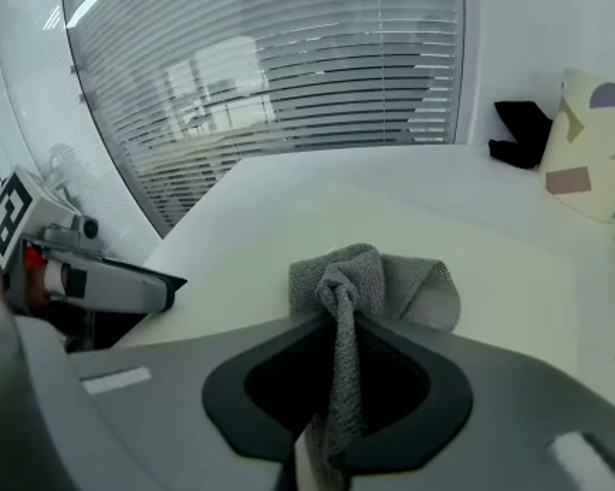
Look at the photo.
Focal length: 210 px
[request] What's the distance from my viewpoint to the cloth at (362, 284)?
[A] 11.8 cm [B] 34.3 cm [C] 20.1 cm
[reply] [A]
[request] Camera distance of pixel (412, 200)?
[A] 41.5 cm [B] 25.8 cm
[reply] [B]
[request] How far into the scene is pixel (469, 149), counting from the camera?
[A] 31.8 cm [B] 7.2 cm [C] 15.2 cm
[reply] [A]
